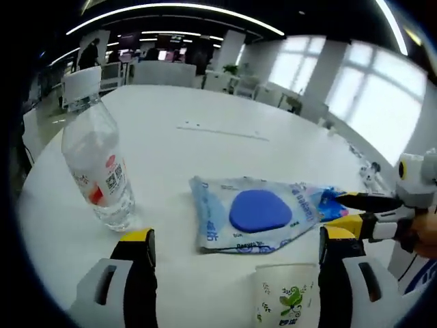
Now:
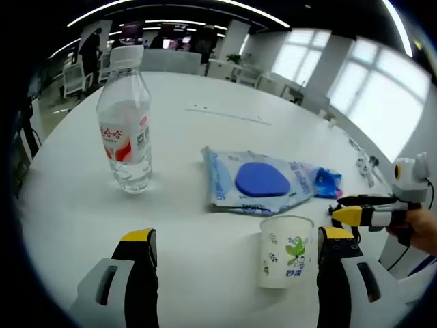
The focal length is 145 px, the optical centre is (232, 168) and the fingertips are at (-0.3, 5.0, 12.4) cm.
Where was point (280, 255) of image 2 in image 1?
[273, 305]
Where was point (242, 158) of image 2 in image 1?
[237, 186]
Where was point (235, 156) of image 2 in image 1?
[229, 185]
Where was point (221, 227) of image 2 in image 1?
[214, 270]
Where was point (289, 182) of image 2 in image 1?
[290, 210]
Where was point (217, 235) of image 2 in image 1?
[209, 279]
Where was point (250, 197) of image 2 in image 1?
[246, 234]
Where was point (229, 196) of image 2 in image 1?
[221, 235]
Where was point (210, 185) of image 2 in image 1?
[200, 225]
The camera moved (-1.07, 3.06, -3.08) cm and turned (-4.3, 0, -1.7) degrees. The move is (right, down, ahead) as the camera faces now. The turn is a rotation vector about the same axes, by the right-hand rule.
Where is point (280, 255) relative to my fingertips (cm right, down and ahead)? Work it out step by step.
Match in image 1: (273, 305)
Lens distortion: too large to triangulate
Depth ≈ 12.2 cm
Right of the camera ≈ 4.8 cm
Down from the camera ≈ 8.8 cm
Offset = (right, down, depth) - fingertips = (4.8, 8.8, 12.2) - (-0.3, 5.0, 12.4) = (5.1, 3.8, -0.2) cm
Between the fingers? no
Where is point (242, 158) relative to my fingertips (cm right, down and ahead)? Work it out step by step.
Match in image 1: (237, 186)
Lens distortion: small
With the camera's turn undone = (237, 186) rotated by (4.3, 0, 1.7) degrees = (237, 175)
Disparity in y = 175 - 158 = 17 px
Pixels from centre = 175 - 168 = 7 px
Depth = (focal length * move down - pixels from centre * move ahead) / disparity = (145 * 3.06 - 7 * (-3.08)) / 17 = (443.7 - (-21.56)) / 17 = 465.26 / 17 = 27.4 cm
Right of the camera = (x - centre x) * depth / focal length = (242 - 232) * 27.4 / 145 = 1.9 cm
Down from the camera = (y - centre y) * depth / focal length = (158 - 168) * 27.4 / 145 = -1.9 cm
Offset = (right, down, depth) - fingertips = (1.9, -1.9, 27.4) - (-0.3, 5.0, 12.4) = (2.2, -6.9, 15.0) cm
Between the fingers? no
